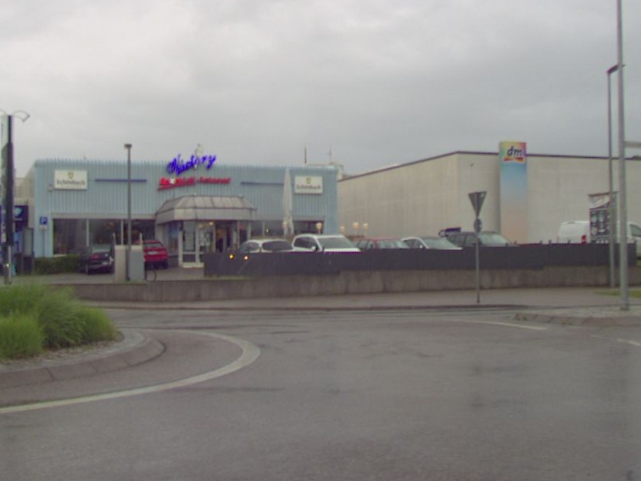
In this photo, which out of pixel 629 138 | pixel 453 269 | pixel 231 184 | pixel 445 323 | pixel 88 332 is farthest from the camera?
pixel 231 184

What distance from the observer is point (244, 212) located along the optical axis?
44793 millimetres

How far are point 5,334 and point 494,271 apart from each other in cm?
2451

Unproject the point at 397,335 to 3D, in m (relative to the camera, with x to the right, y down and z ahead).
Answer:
(1.28, 1.59, 14.88)

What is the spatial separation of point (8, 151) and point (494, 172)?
31.1 m

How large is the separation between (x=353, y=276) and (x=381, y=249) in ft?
4.85

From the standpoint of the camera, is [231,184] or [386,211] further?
[386,211]

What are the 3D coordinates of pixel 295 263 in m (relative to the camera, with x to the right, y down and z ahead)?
(-0.92, 0.78, 29.73)

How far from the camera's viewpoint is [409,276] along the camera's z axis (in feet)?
103

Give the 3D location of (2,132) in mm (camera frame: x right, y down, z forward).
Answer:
(-11873, -3925, 30442)

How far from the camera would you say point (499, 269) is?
108 ft

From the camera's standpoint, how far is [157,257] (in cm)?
4240

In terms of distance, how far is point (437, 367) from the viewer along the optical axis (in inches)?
417

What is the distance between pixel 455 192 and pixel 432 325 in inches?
1386

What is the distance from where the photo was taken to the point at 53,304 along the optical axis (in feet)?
41.9

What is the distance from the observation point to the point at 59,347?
39.8ft

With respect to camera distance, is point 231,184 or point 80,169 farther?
point 231,184

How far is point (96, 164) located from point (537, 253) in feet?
82.0

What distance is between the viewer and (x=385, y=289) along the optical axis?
99.5 ft

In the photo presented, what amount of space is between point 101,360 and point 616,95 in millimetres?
14185

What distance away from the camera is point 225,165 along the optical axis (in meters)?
49.9

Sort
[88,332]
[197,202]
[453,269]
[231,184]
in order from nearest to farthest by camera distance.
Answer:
[88,332] → [453,269] → [197,202] → [231,184]

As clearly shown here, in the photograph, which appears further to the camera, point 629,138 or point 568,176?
point 568,176
